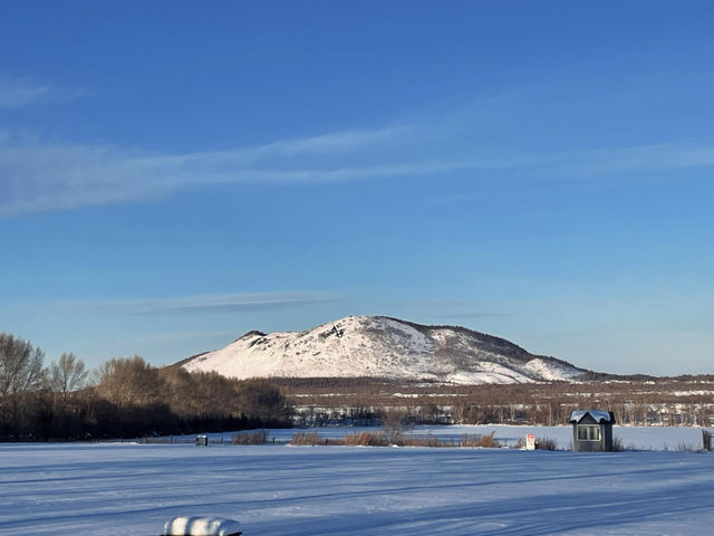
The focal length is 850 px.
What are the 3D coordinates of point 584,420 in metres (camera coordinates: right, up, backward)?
(10.51, -7.05, -39.50)

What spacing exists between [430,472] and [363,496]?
7317mm

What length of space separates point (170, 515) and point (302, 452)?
2228cm

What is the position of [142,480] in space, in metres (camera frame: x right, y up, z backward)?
(-5.82, -5.76, -23.11)

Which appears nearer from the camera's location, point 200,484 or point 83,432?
point 200,484

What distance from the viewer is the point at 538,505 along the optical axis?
17.4m

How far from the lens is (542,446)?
41.3m

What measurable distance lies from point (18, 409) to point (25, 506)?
5579 cm

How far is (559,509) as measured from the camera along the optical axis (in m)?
16.8

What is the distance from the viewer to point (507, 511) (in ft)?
53.0

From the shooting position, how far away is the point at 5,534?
13.4 m

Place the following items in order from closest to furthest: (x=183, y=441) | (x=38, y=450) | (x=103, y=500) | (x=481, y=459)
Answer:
(x=103, y=500) → (x=481, y=459) → (x=38, y=450) → (x=183, y=441)

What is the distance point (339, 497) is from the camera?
61.4 ft

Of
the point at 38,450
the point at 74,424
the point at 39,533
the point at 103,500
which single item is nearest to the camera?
the point at 39,533

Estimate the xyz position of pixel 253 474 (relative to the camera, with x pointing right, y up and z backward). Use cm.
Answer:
(-307, -613, -2539)

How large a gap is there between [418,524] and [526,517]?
221 centimetres

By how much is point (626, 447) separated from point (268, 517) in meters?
35.9

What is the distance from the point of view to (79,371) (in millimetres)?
79875

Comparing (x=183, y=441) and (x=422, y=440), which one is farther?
(x=183, y=441)

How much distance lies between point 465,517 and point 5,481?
13668 mm

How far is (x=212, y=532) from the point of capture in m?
6.60

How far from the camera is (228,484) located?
22078mm
